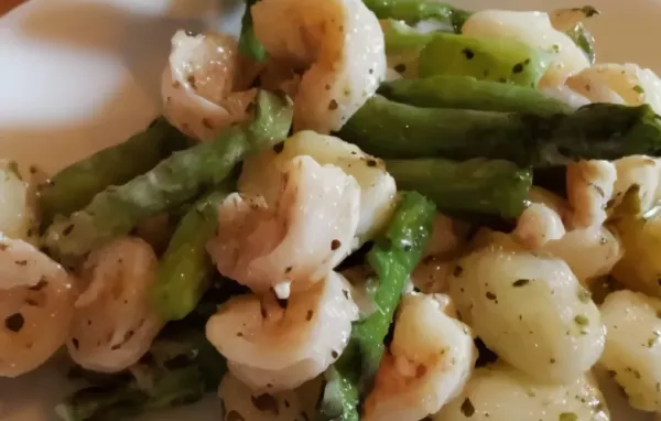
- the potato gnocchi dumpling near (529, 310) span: 3.0 cm.
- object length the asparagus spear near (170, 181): 5.1 cm.
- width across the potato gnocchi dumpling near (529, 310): 2.0 cm.
